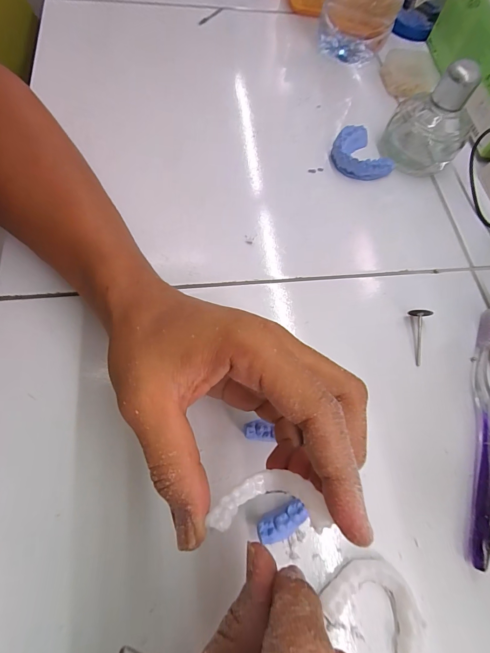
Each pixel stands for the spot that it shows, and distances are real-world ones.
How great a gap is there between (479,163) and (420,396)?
28.5 cm

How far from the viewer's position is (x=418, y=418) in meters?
0.240

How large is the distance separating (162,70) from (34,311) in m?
0.438

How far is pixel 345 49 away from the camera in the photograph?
1.378 ft

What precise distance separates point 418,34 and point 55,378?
596 mm

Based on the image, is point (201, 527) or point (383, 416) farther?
point (383, 416)

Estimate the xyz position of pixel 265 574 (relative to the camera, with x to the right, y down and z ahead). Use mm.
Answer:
(9, 105, 137)

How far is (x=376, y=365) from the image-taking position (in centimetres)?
25.1

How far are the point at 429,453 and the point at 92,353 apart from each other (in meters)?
0.257

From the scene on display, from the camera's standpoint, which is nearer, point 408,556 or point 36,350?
point 408,556

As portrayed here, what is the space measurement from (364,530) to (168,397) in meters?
0.095

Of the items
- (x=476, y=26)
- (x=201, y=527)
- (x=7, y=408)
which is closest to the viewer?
(x=201, y=527)

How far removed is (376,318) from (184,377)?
18.2 centimetres

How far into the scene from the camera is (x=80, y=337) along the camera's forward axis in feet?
0.799

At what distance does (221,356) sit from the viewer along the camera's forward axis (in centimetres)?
14.9

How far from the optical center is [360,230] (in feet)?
2.275

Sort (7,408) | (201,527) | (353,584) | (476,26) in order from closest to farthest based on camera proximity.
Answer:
(201,527)
(353,584)
(7,408)
(476,26)

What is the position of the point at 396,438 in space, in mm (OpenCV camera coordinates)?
(110, 82, 234)

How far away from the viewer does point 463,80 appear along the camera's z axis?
0.905 ft

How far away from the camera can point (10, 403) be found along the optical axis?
0.733 ft

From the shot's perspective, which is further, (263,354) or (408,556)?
(408,556)

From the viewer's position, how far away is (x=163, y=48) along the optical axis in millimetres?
446

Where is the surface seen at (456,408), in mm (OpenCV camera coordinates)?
(159, 62, 243)
